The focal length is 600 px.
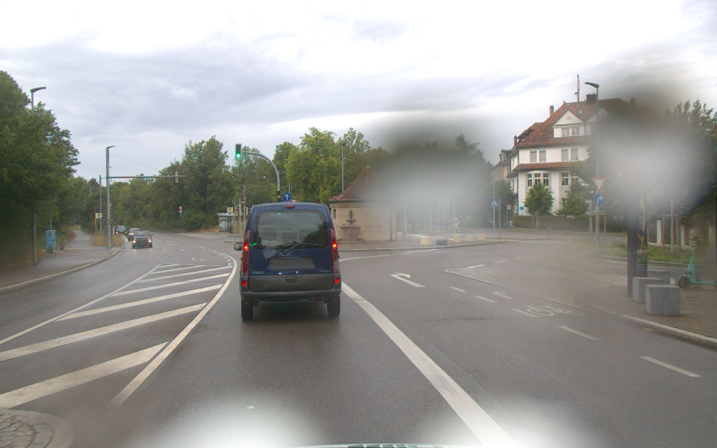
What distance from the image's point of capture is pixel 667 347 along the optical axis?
769 centimetres

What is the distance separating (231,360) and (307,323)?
1.28 metres

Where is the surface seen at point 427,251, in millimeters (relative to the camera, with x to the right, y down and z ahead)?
(3305, 1545, 31798)

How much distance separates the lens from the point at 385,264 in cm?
2324

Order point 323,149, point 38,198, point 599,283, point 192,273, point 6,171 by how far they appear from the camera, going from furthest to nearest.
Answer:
point 323,149 > point 38,198 > point 6,171 > point 192,273 > point 599,283

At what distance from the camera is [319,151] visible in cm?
7158

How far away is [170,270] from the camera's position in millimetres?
23123

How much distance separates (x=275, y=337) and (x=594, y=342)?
432cm

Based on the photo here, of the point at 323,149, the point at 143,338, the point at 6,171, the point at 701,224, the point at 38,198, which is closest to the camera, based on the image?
the point at 143,338

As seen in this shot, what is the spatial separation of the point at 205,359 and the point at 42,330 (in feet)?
13.6

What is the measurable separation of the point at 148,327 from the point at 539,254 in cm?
2394

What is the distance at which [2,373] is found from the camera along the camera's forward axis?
259 inches

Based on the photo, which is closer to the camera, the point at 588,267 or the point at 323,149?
the point at 588,267

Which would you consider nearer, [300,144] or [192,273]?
[192,273]

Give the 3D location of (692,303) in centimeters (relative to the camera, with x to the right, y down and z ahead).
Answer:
(615, 149, 1130)

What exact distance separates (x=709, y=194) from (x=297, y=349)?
1117 inches

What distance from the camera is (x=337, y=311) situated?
9391 millimetres

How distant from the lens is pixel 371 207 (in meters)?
38.6

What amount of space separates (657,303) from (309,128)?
65.2 meters

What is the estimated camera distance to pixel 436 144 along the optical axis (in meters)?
65.8

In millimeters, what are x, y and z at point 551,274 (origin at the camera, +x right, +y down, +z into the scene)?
(5949, 1656, 19205)

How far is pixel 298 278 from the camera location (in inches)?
355

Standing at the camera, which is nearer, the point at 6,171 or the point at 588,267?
the point at 588,267
